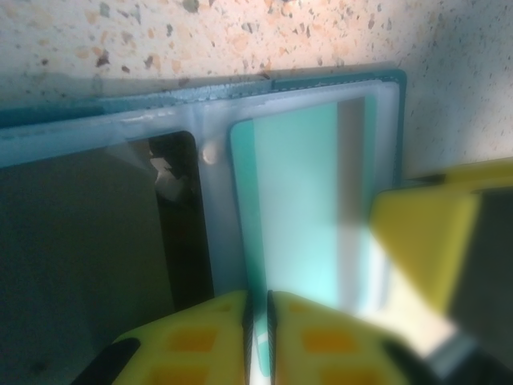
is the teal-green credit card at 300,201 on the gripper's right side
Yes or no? yes
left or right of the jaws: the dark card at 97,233 left
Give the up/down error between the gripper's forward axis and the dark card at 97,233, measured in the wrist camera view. up 0.035 m
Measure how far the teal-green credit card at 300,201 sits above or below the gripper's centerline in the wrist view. up 0.027 m
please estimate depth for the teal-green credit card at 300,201 about 0.095 m
